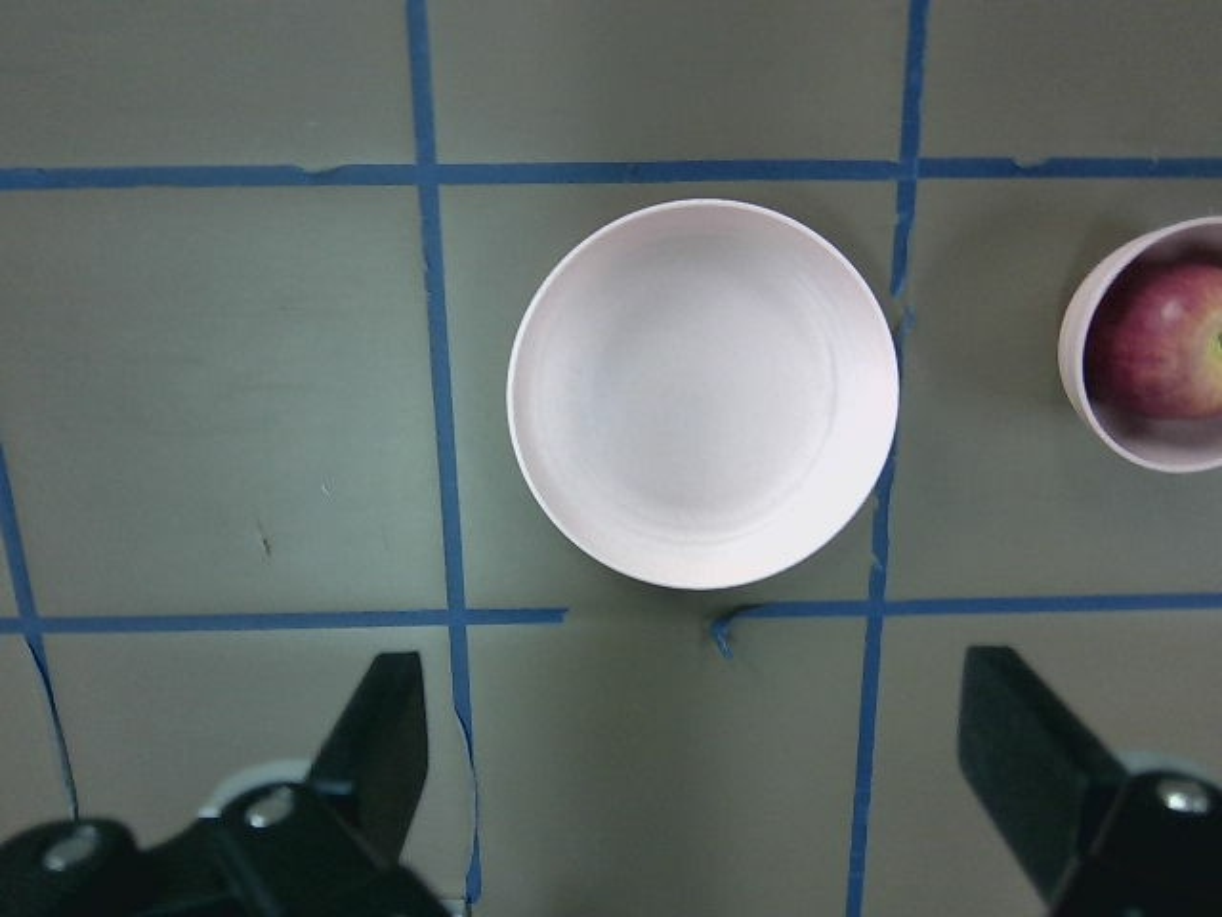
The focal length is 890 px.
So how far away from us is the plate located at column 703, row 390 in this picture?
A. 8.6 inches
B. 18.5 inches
B. 18.5 inches
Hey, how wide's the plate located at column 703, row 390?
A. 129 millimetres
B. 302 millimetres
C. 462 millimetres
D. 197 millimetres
D. 197 millimetres
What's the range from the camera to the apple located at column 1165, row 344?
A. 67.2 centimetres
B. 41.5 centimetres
B. 41.5 centimetres
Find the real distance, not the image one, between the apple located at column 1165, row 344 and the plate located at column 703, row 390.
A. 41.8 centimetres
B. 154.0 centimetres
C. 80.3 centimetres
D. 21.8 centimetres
D. 21.8 centimetres
